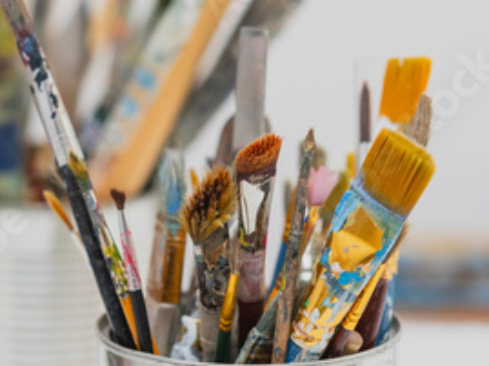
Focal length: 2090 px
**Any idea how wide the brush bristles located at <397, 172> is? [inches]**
Approximately 0.7 in.

